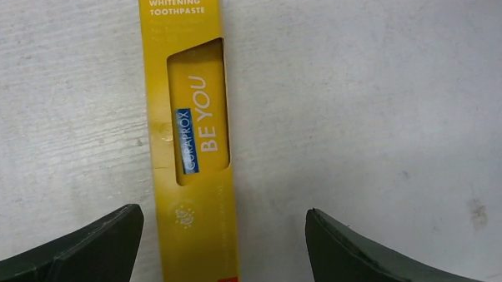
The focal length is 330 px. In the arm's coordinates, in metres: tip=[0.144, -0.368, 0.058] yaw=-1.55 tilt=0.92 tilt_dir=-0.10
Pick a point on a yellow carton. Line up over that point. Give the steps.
Yellow carton: pixel (178, 2)
Where the gripper would land: (221, 213)
Offset right in the image ≈ -0.021 m
Offset up in the image ≈ 0.098 m
Image right, in the arm's axes = (cos(yaw), sin(yaw)) = (cos(-1.55), sin(-1.55)) = (0.021, -1.000)
Image up, in the arm's axes = (-sin(yaw), cos(yaw)) = (1.000, 0.021)
Move = offset right · image right + offset up · image up = -0.021 · (0.021, -1.000) + 0.098 · (1.000, 0.021) = (0.098, 0.023) m
Goal = tip + move = (0.144, -0.368) + (0.098, 0.023) = (0.242, -0.345) m
Length of the move = √(0.098² + 0.023²) = 0.101 m
Lined up before the move (within 0.02 m)? 0.101 ≥ 0.02, so no
